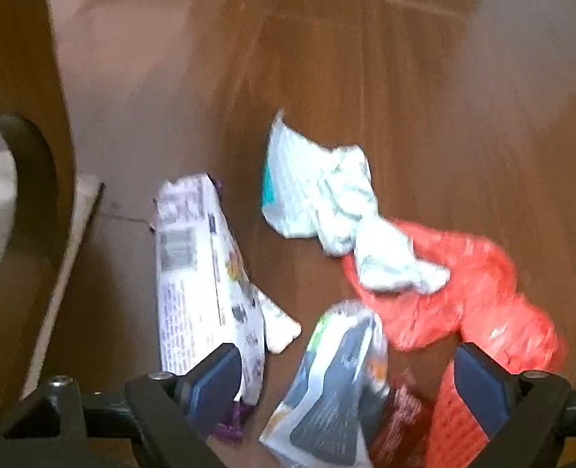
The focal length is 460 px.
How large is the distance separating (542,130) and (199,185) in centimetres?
48.4

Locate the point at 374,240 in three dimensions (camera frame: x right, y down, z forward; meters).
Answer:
(0.066, 0.005, 0.344)

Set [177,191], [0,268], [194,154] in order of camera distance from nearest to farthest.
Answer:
[0,268]
[177,191]
[194,154]

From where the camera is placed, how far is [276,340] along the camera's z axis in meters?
0.325

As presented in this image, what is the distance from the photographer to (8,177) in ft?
0.958

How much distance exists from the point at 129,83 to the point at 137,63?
4.1 centimetres

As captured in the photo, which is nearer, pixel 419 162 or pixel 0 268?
pixel 0 268

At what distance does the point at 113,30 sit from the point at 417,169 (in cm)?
43.4

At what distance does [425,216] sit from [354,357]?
21.2cm

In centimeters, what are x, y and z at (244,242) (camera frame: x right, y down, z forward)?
(-3.6, 0.7, 37.9)

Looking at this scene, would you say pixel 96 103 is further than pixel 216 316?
Yes

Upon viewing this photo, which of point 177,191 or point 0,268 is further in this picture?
point 177,191

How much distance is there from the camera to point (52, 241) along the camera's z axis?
27.9cm

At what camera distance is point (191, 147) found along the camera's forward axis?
0.435 metres

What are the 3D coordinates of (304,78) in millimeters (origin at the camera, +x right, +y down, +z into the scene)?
(16, -186, 530)

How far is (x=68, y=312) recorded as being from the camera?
317 mm

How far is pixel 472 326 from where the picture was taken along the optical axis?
0.312 m

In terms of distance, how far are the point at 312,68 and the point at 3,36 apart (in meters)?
0.425

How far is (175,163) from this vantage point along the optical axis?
0.420 meters

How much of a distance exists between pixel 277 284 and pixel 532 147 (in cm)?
39.6

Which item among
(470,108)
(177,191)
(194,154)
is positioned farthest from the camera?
(470,108)

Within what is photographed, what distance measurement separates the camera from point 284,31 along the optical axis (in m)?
0.591

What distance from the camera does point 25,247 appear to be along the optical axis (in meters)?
0.265
